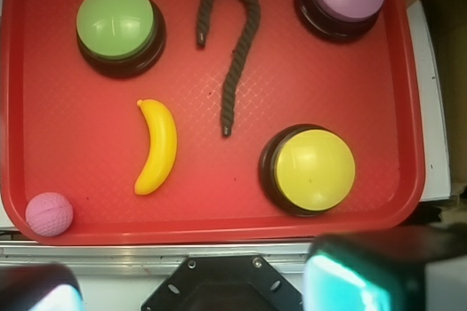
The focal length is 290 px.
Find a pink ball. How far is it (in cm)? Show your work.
Pixel: (49, 213)
Edges: (26, 219), (72, 209)
Size in the image = √((72 - 26)² + (219 - 209)²) = 47 px
Physical size ≈ 4.0 cm
Distance from the camera = focal length · physical size / size in the image = 290 · 4.0 / 47 = 24.7 cm
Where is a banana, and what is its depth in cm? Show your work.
Pixel: (156, 146)
Edges: (155, 190), (158, 101)
Size in the image = √((158 - 155)² + (190 - 101)²) = 89 px
Physical size ≈ 8.2 cm
Distance from the camera = focal length · physical size / size in the image = 290 · 8.2 / 89 = 26.7 cm
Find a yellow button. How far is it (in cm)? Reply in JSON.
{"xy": [313, 170], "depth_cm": 24.9}
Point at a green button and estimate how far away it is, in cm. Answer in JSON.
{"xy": [119, 24], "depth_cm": 25.1}
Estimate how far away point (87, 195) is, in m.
0.279
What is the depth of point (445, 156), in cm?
29.4
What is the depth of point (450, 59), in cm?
29.1
